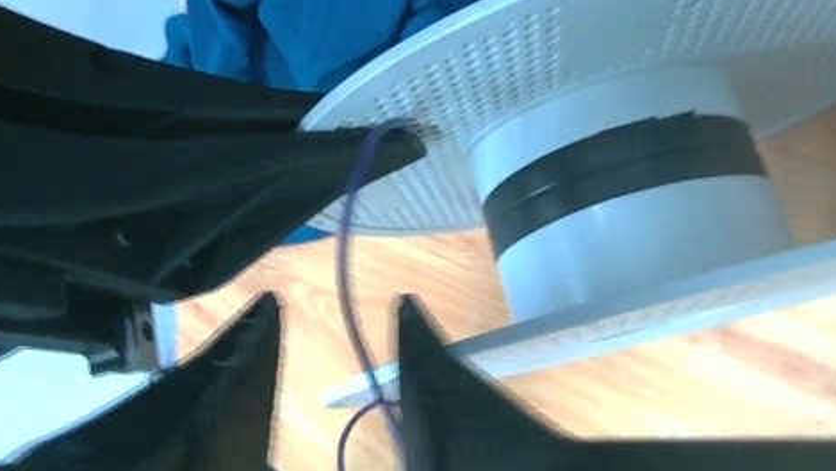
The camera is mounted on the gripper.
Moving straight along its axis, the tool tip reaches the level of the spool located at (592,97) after 66 millimeters.
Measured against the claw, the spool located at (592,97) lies right.
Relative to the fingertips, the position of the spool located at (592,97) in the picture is higher.
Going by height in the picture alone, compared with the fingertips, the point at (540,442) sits lower.
